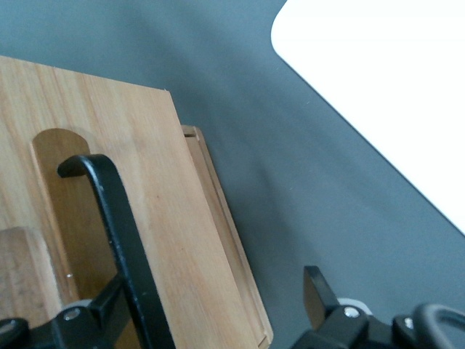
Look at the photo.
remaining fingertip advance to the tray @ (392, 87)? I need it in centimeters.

15.3 cm

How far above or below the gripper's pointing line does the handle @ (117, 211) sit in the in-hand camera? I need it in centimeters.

up 4.0 cm

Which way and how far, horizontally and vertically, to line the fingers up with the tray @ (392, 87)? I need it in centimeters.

right 17.2 cm; up 12.6 cm

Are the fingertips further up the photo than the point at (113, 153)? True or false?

false

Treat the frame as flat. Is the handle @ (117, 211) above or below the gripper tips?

above

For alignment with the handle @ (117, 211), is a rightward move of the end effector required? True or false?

false

